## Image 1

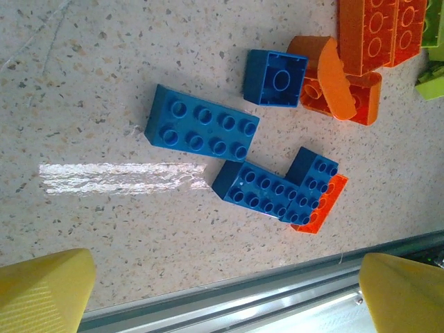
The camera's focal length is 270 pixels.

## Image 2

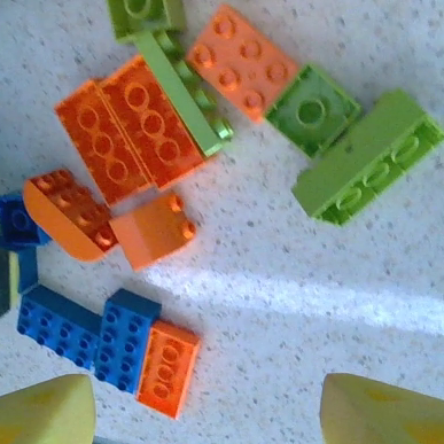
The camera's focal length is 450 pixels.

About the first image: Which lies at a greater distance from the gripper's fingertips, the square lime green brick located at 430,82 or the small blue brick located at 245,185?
square lime green brick
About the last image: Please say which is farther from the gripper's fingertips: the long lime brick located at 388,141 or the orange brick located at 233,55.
orange brick
